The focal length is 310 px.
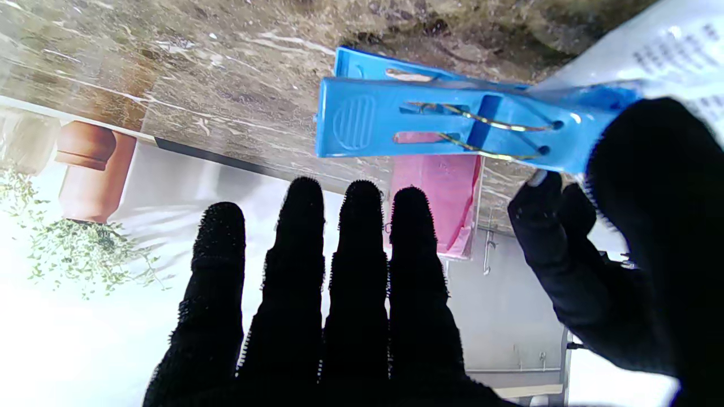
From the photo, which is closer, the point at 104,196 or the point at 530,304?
the point at 104,196

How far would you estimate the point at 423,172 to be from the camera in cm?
23.6

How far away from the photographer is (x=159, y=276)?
0.556 meters

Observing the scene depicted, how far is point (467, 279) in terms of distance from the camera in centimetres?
87.1

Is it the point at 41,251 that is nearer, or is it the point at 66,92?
the point at 66,92

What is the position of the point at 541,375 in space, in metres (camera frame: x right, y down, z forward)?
(0.585, 0.536, 0.945)

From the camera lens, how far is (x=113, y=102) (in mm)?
354

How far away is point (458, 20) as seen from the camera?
14.2 centimetres

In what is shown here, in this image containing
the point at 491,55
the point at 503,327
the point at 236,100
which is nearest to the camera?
the point at 491,55

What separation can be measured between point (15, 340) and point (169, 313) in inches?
8.26

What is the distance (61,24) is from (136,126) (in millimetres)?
269

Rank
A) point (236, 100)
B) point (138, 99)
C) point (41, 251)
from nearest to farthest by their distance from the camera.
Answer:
point (236, 100) → point (138, 99) → point (41, 251)

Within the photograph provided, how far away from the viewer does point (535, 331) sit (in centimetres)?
95.3

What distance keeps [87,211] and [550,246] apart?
0.647 m

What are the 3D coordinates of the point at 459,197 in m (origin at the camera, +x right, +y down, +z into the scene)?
(0.081, -0.003, 0.233)

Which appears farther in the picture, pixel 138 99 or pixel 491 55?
pixel 138 99

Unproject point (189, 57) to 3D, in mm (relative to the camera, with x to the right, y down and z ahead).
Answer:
(-117, -104, 221)

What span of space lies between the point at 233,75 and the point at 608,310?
282 millimetres

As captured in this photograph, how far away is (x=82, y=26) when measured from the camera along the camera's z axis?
206mm

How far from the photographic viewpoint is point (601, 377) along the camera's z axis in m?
0.931

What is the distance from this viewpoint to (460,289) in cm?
85.9

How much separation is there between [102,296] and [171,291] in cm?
10.3

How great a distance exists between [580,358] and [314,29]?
1248 mm
